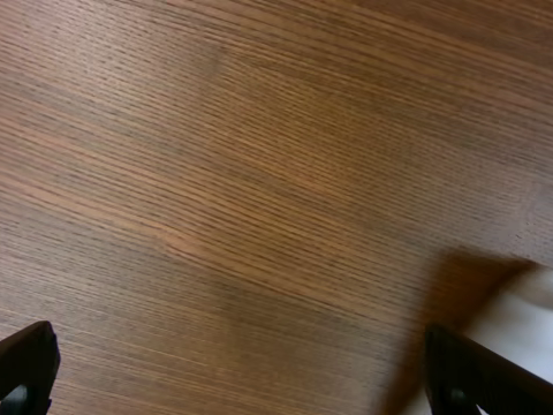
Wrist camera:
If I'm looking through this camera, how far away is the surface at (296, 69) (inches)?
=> 6.6 in
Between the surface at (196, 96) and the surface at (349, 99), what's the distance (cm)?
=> 6.9 cm
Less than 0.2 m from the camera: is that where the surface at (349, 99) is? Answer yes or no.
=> yes
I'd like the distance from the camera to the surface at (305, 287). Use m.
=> 0.196 m
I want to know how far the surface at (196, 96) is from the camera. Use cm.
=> 16.6 cm
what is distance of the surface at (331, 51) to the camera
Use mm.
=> 166 mm
